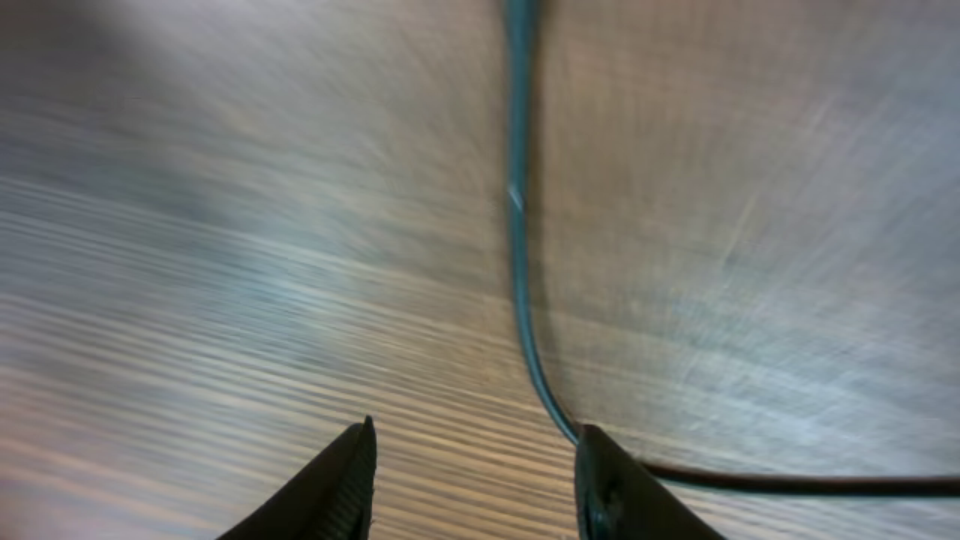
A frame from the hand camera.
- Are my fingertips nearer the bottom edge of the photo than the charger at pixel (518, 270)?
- Yes.
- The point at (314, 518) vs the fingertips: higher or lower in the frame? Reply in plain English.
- The point at (314, 518) is lower in the frame.
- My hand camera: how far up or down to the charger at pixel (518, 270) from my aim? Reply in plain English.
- Looking through the wrist camera, the vertical separation between the gripper's forward line and the charger at pixel (518, 270) is 0.020 m up.
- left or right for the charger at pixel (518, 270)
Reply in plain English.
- Compared with the jaws, the charger at pixel (518, 270) is off to the right.
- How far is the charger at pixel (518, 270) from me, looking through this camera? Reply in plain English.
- In camera coordinates, the charger at pixel (518, 270) has a depth of 0.122 m.
